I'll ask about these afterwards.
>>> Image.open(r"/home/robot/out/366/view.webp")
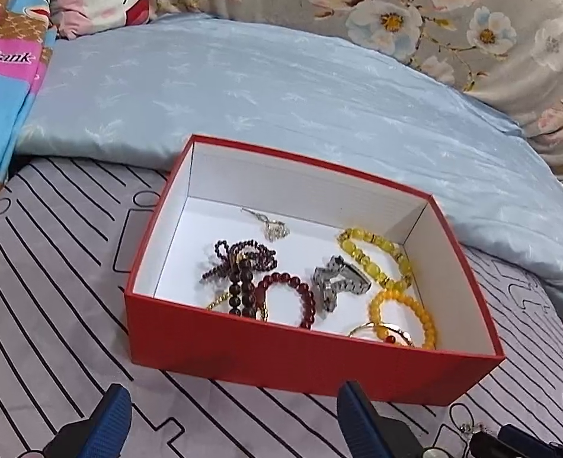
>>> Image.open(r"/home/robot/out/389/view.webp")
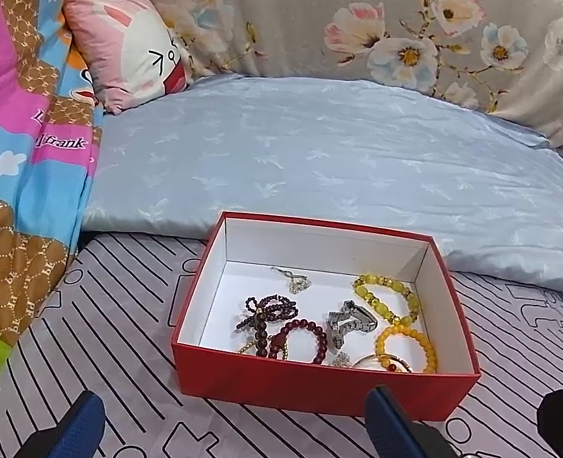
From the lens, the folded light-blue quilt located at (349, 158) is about 0.615 metres away.
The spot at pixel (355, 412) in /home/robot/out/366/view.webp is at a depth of 0.097 metres.
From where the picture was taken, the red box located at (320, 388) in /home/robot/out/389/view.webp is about 0.237 metres away.
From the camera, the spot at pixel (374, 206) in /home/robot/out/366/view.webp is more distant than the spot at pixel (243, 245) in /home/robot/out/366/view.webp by 0.059 metres.
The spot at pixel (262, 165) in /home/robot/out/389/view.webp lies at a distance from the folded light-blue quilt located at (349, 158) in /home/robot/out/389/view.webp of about 0.162 metres.
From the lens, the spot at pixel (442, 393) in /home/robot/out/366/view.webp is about 0.213 metres away.
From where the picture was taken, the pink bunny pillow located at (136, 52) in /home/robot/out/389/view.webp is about 0.792 metres away.
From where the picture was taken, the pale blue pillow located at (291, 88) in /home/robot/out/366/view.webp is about 0.569 metres away.
